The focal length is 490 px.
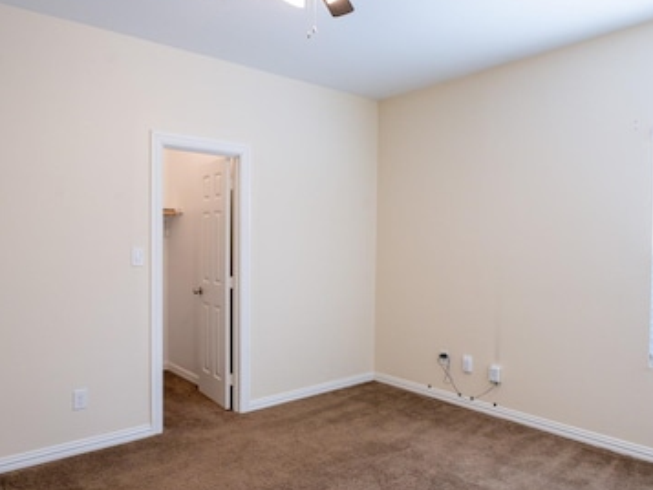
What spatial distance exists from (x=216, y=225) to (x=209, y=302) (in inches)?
27.0

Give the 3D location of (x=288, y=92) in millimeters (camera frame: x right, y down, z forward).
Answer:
(-340, -1272, 4075)

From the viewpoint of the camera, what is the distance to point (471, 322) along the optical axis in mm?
4050

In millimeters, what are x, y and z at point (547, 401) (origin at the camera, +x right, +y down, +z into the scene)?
(1557, 1118, 3632)

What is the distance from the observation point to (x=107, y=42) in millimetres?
3069

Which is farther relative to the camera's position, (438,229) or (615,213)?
(438,229)

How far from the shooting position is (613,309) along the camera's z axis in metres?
3.34

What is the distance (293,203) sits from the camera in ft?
13.6

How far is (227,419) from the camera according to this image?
364cm

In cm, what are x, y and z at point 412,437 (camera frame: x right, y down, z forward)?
(57, 133, 343)

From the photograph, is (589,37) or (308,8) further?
(589,37)

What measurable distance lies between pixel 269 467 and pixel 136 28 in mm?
2860

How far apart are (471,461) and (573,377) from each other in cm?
100

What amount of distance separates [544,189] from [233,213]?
2.30 m

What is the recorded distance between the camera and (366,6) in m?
2.80

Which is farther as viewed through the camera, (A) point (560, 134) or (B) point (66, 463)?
(A) point (560, 134)

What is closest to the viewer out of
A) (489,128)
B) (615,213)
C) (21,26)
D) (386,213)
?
(21,26)

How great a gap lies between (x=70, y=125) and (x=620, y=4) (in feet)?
10.9

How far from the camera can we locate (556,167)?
3592 millimetres

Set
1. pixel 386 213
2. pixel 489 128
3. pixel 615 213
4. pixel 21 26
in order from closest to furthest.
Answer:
1. pixel 21 26
2. pixel 615 213
3. pixel 489 128
4. pixel 386 213

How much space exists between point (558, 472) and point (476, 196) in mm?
2018

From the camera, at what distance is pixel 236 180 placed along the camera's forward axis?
3.80 m

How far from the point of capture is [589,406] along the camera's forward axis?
11.3 ft
